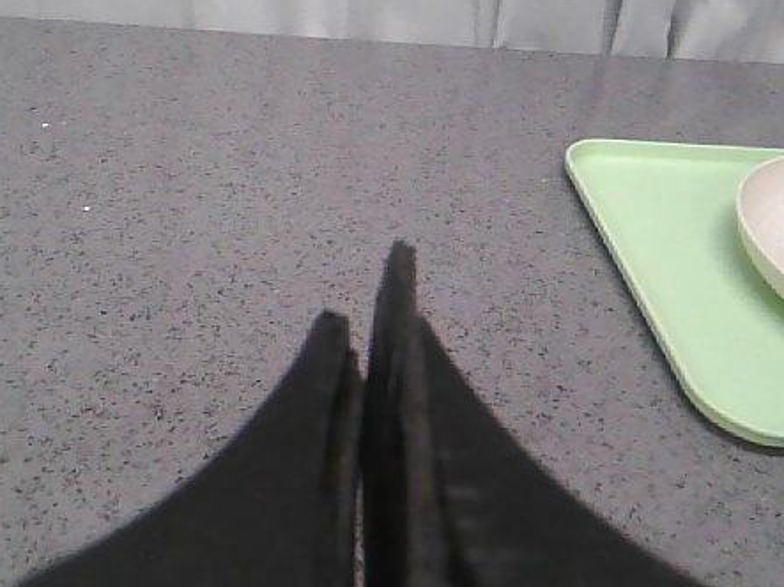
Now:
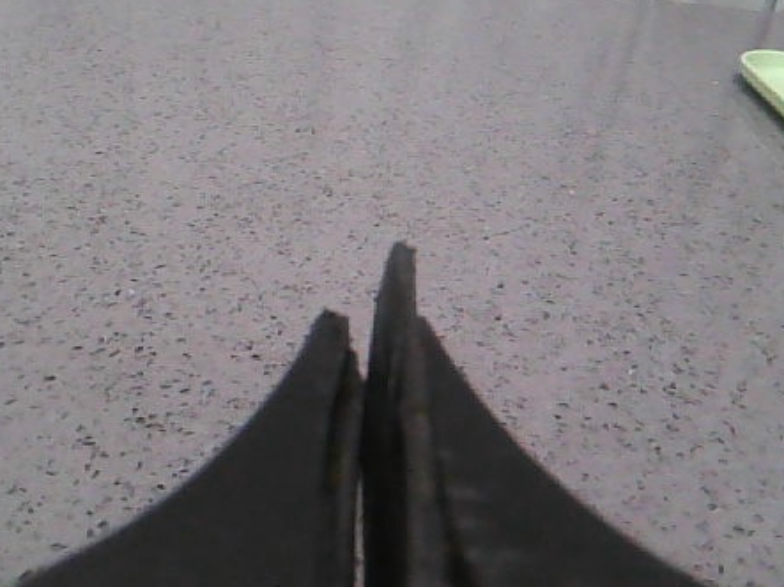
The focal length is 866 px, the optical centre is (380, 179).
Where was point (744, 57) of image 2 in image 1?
[568, 151]
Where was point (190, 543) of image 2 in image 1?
on the gripper
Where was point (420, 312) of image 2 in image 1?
hidden
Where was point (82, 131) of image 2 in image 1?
out of view
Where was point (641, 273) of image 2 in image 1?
hidden
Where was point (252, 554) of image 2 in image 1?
on the gripper
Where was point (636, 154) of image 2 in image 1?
[459, 304]
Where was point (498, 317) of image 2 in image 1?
hidden
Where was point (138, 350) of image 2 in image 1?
out of view
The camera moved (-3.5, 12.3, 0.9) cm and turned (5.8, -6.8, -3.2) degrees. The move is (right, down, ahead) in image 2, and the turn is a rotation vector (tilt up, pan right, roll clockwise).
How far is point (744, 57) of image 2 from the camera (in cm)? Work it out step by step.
Match in image 1: (568, 151)
Lens distortion: small
With the camera's turn undone = (568, 151) rotated by (-5.8, 6.8, 3.2) degrees = (678, 253)
Parallax in y = 253 − 57 = 196 px
Pixels from centre = 253 − 179 = 74 px
Depth = (focal length × move down − pixels from centre × move ahead) ÷ parallax = (866 × 12.3 − 74 × 0.9) ÷ 196 = (10651.8 − 66.6) ÷ 196 = 10585.2 ÷ 196 = 54.0 cm
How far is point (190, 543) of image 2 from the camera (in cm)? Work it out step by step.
Match in image 1: it moves with the camera, so can't triangulate
Depth by eye ≈ 6.5 cm
